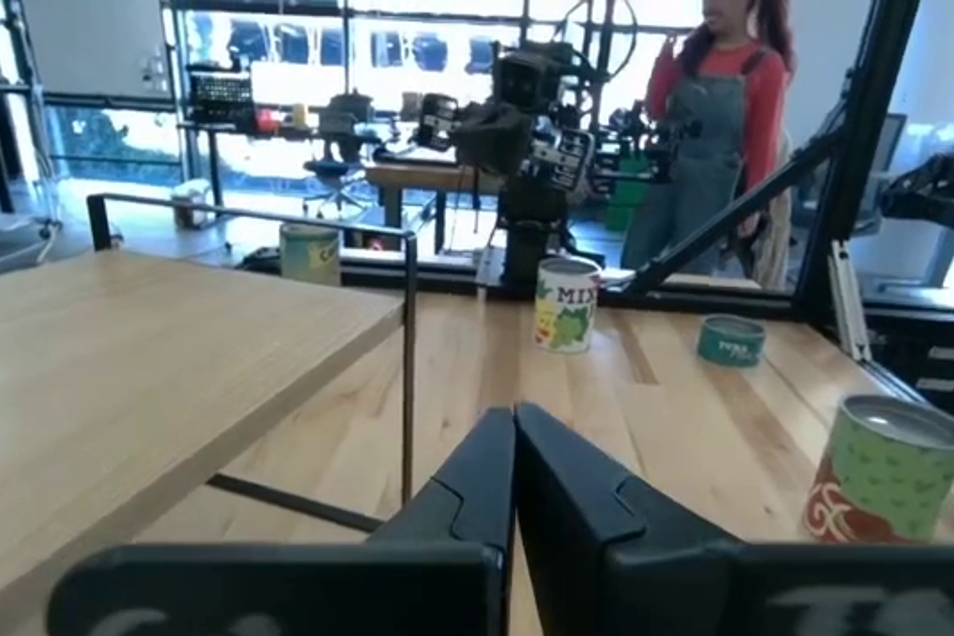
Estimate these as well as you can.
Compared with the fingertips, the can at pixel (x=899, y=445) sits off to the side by 9 in to the right.
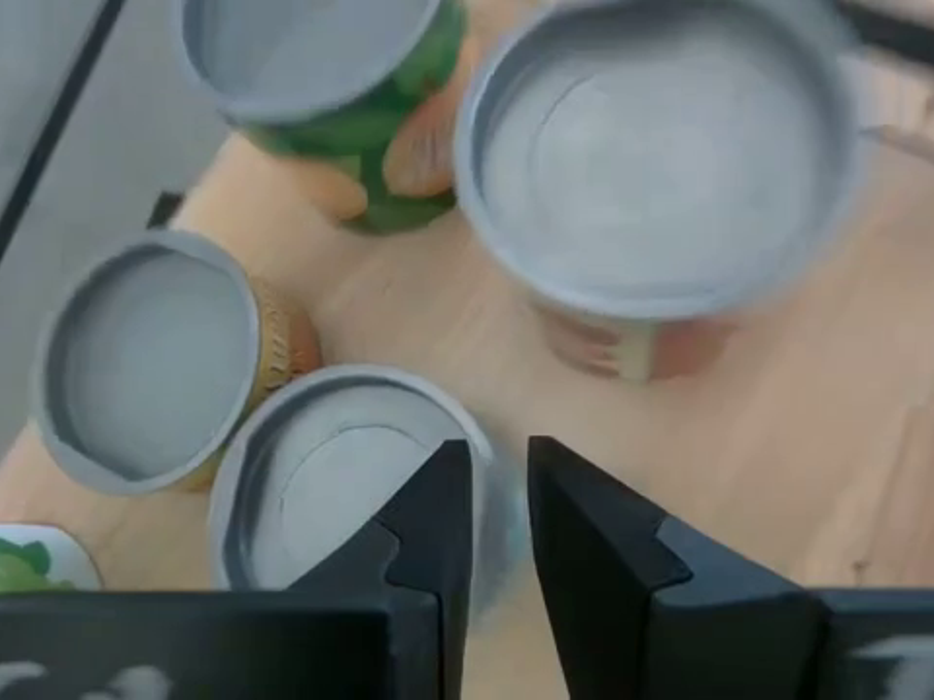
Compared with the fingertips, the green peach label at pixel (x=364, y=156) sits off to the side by 1 in to the left.
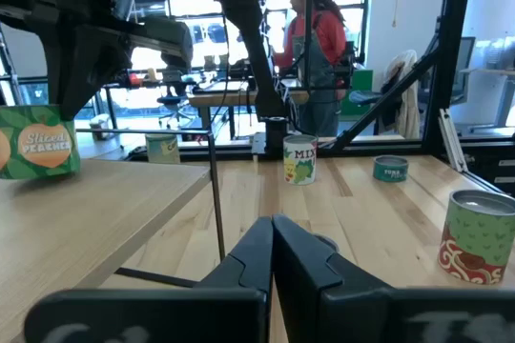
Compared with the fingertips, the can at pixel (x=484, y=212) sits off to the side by 9 in to the right.
